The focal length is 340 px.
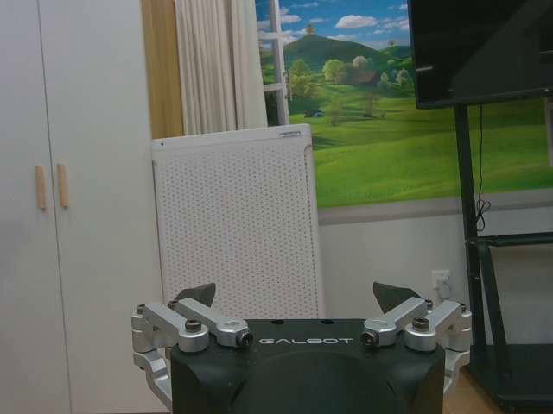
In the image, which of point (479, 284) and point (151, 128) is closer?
point (151, 128)

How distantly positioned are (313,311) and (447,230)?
86.6 centimetres

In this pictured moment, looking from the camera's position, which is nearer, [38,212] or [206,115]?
[38,212]

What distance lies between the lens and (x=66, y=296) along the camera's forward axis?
4.144 ft

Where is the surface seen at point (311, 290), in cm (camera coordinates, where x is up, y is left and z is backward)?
(-25.4, -11.1, -113.6)

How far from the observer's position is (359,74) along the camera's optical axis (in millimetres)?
1628

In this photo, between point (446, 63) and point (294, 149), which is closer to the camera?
point (294, 149)

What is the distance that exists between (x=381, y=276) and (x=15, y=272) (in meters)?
1.544

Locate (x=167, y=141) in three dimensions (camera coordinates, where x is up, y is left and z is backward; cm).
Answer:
(25.5, 38.5, -117.1)

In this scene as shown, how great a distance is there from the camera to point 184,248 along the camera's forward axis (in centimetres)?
117.2

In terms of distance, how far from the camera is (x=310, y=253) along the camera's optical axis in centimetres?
113.6

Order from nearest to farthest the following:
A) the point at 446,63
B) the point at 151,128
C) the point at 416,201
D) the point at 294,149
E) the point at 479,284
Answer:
the point at 294,149 → the point at 151,128 → the point at 446,63 → the point at 479,284 → the point at 416,201

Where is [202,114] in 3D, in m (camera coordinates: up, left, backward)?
(0.464, 0.350, -1.564)

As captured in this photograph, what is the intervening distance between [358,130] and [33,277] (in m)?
1.506

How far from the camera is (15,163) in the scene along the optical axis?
1268 mm

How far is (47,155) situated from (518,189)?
2.008 metres

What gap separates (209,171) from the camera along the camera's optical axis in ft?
3.806

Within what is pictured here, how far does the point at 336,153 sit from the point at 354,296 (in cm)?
70.5

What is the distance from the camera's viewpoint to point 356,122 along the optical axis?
1636 millimetres

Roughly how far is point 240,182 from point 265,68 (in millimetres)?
814

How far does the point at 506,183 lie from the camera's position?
5.143 feet

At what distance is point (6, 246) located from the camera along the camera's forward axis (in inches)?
50.35

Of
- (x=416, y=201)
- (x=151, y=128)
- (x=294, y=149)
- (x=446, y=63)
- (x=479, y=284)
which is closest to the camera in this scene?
(x=294, y=149)
